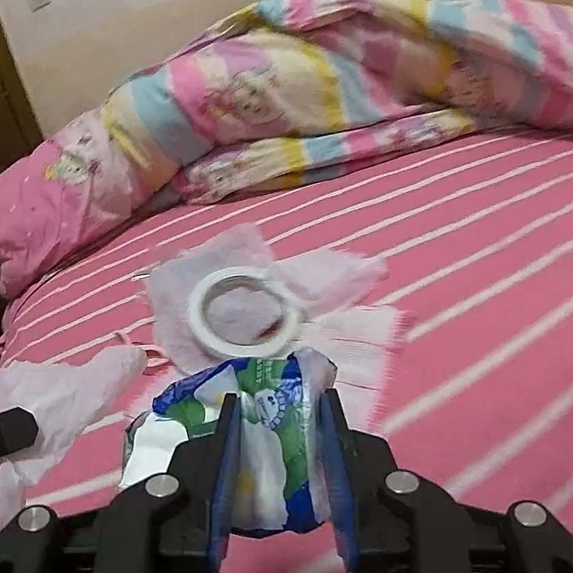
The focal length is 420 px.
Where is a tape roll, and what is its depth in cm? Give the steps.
Location: (238, 276)
Edges: (187, 314), (300, 310)
Size in the image = sqrt((300 - 187)**2 + (314 - 310)**2) = 113 px
True size ~ 10.6 cm
Depth = focal length * true size / size in the image = 420 * 10.6 / 113 = 39.4 cm
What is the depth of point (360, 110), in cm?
66.9
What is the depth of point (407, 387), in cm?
31.3
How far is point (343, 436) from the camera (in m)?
0.096
